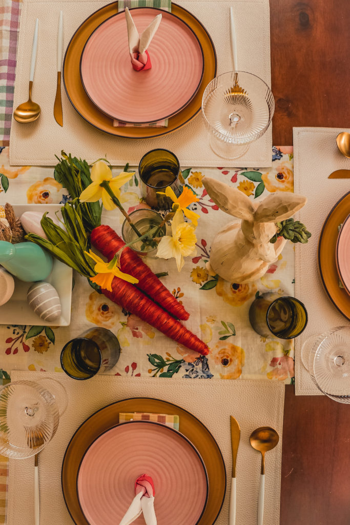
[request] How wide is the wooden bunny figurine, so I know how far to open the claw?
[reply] 5 inches
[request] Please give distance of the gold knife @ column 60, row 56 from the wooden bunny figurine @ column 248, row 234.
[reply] 22 inches
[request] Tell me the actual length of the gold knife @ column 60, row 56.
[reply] 9 inches
